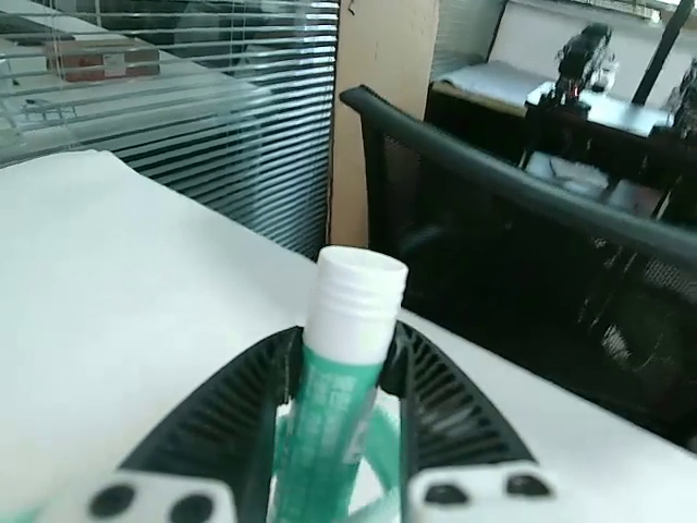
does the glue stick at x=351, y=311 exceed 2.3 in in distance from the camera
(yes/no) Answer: yes
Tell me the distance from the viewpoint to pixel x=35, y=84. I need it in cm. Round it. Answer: It's about 64 cm away.
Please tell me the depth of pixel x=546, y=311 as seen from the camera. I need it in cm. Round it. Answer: The depth is 49 cm.
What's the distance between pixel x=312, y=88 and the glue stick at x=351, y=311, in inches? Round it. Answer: I get 39 in.
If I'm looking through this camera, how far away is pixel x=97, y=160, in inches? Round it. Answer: About 25 in.
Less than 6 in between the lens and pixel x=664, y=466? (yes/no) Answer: no
